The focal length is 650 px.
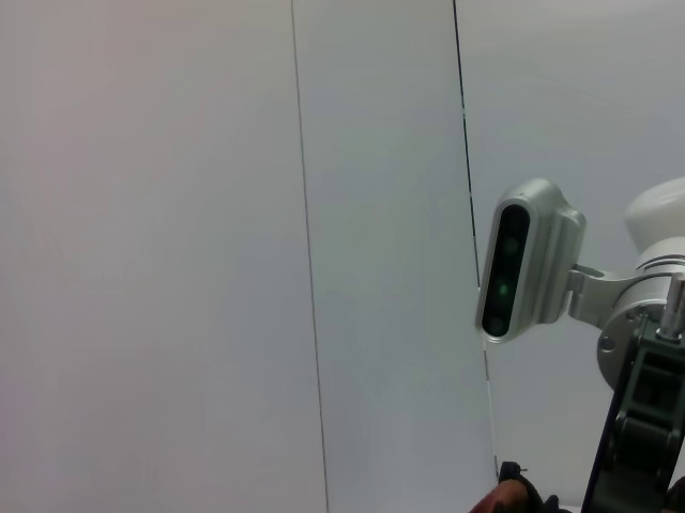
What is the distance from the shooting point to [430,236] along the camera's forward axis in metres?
0.853

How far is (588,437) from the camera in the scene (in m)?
0.883

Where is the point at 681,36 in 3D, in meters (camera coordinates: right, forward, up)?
(0.428, 0.814, 0.276)

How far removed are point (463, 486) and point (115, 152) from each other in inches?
24.86

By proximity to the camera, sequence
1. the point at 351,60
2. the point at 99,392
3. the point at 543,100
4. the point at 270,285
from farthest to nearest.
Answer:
the point at 543,100
the point at 351,60
the point at 270,285
the point at 99,392

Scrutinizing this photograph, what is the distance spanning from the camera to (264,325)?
58.8 centimetres

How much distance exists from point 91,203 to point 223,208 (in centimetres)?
12.4

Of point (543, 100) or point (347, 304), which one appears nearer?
point (347, 304)

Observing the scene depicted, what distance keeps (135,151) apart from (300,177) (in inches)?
7.55

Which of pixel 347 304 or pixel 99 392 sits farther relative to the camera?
pixel 347 304

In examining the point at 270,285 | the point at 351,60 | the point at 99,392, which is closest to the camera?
the point at 99,392

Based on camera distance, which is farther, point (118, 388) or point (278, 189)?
point (278, 189)

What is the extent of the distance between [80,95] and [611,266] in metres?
0.686

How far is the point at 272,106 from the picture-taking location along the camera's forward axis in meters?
0.624

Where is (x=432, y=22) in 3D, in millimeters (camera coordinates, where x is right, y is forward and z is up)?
(135, 906, 327)

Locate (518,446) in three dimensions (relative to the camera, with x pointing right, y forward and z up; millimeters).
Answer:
(260, 932, -266)

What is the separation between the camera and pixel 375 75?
0.776 m

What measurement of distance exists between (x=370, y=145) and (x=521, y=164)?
27.9 centimetres

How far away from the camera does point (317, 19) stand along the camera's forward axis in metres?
0.693

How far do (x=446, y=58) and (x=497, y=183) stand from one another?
0.631 feet

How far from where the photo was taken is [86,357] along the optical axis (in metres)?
0.448

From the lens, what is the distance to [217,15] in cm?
57.7

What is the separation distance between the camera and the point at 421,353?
0.807 meters
